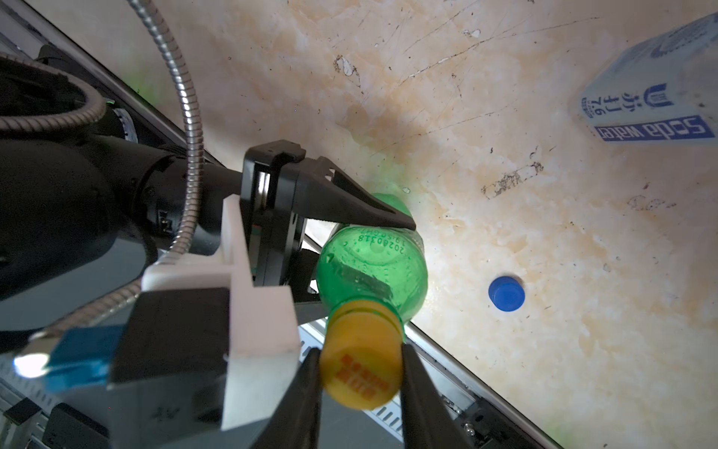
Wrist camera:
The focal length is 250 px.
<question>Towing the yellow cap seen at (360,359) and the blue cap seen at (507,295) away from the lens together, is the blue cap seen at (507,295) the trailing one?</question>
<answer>No</answer>
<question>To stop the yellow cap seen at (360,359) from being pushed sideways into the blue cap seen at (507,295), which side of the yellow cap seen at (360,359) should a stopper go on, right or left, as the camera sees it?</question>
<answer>Right</answer>
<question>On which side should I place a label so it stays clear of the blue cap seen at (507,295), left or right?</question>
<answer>Left</answer>
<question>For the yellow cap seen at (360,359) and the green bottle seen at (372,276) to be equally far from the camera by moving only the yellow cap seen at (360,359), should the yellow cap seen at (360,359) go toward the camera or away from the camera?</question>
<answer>Away from the camera</answer>
